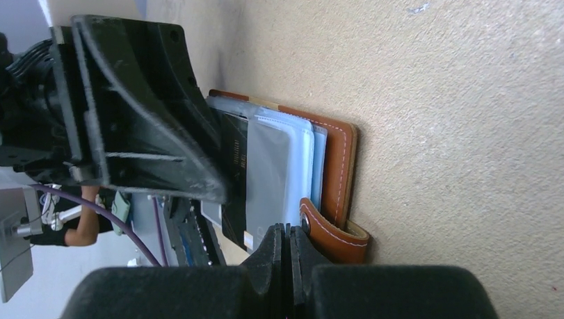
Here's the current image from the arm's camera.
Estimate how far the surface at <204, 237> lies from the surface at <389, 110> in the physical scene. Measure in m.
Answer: My estimate is 0.257 meters.
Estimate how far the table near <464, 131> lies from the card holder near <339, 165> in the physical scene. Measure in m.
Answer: My estimate is 0.049 meters.
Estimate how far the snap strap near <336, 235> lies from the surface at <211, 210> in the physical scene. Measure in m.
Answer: My estimate is 0.136 meters.
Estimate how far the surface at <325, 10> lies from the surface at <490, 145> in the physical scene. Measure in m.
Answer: My estimate is 0.091 meters.
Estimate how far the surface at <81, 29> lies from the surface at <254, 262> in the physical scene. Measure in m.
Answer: My estimate is 0.158 meters.
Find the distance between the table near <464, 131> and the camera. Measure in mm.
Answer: Depth: 86 millimeters.
